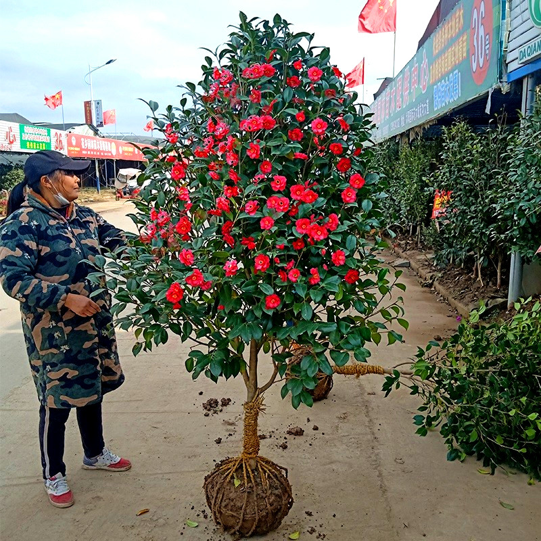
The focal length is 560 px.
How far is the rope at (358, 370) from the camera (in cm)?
338.5
